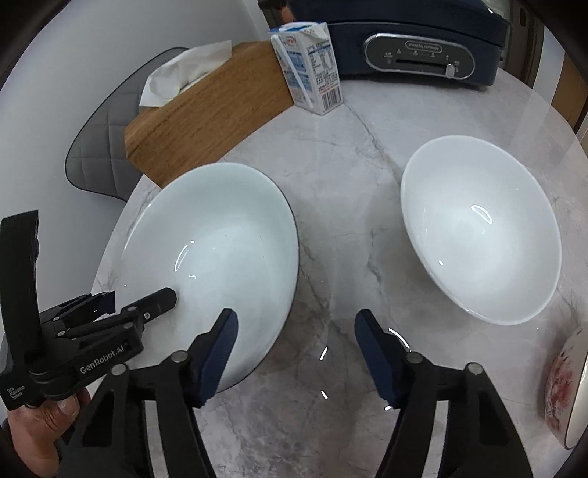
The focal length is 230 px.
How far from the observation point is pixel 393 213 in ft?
0.549

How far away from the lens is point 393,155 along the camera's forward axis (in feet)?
0.608

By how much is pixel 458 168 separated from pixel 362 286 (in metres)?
0.111

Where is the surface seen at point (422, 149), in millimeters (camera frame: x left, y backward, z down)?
(-79, -113, -66)

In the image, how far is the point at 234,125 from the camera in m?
0.226

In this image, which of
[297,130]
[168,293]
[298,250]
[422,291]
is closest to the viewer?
[298,250]

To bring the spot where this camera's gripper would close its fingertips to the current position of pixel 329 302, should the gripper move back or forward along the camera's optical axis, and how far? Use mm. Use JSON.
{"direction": "forward", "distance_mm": 29}

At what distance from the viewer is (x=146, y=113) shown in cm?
19.6

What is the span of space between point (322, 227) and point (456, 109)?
0.808 feet

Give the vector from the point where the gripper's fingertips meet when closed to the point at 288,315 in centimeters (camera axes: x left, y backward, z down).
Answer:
(0.4, 2.5, -0.8)

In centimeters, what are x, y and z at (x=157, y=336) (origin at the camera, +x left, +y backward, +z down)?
(11.9, -16.1, 7.0)

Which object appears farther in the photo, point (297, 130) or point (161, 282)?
point (297, 130)

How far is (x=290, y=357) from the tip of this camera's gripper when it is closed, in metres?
0.044

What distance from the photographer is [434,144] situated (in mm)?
113

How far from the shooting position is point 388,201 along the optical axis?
172 mm

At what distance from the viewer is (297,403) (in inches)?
5.44

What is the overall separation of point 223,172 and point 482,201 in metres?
0.204

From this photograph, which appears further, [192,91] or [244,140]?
[244,140]

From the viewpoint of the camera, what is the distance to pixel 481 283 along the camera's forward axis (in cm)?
12.9

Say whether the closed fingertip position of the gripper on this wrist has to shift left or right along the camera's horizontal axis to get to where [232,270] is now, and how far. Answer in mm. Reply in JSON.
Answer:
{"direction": "left", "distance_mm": 55}

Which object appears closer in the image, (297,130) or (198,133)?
(198,133)

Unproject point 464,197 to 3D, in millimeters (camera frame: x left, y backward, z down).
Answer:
(-132, -135, -45)

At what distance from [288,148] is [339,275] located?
0.479 feet

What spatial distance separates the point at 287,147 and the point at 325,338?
189 mm

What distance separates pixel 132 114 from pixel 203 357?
648 mm

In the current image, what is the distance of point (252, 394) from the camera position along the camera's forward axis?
0.148 metres

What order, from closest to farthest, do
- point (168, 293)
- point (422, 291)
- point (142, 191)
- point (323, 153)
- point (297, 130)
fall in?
1. point (422, 291)
2. point (168, 293)
3. point (323, 153)
4. point (297, 130)
5. point (142, 191)
